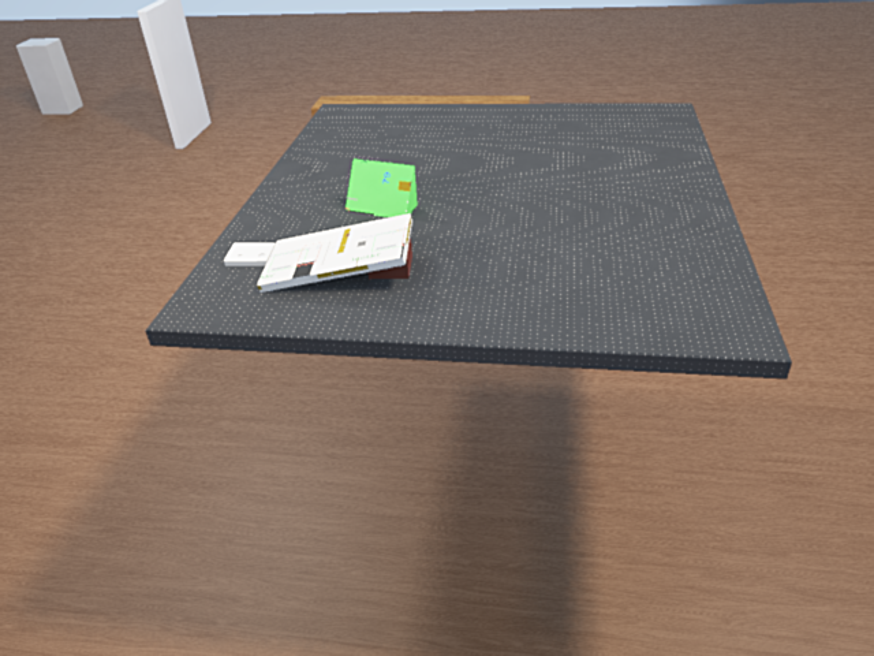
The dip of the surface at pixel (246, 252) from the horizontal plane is 0°.
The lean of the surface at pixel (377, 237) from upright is 79°.
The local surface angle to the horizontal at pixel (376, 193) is 55°.
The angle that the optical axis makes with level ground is 36°.
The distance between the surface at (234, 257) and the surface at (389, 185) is 285 mm.
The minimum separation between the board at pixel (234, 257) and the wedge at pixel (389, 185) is 153 mm.
